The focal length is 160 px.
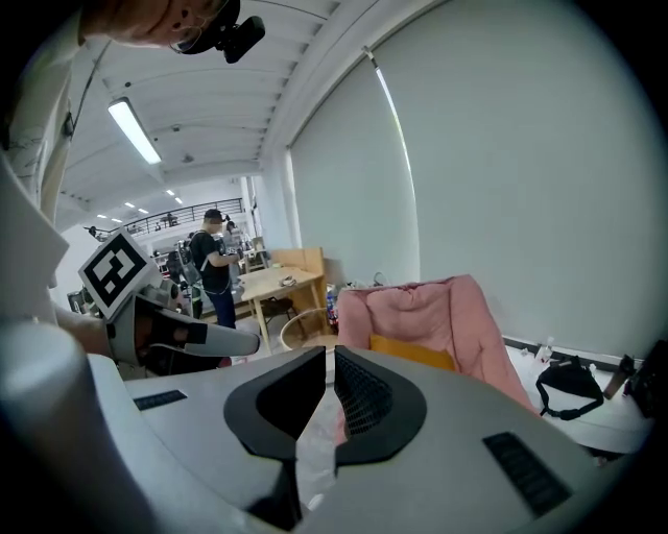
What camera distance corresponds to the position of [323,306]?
165.1 cm

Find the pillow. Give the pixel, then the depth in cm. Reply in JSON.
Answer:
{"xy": [413, 352], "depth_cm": 47.0}

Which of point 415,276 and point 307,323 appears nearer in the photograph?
point 415,276

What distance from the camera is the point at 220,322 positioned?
133.5cm

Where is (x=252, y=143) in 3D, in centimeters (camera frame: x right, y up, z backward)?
(-131.9, 201.5, -200.8)

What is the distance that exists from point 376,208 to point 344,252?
22.85 inches

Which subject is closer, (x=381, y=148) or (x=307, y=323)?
(x=381, y=148)

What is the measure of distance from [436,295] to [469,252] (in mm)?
336

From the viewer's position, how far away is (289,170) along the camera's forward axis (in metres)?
2.052

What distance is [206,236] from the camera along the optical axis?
118.2 cm

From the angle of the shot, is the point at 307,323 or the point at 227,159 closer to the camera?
the point at 307,323

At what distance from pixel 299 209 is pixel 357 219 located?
1.136 meters

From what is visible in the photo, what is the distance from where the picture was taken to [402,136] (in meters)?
0.775

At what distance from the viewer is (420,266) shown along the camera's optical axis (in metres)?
0.938

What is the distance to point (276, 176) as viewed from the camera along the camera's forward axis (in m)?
2.156

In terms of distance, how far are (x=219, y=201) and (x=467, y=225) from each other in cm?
622.1

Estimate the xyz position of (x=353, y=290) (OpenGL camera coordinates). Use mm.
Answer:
(87, -102, -682)

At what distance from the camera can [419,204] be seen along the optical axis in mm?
843
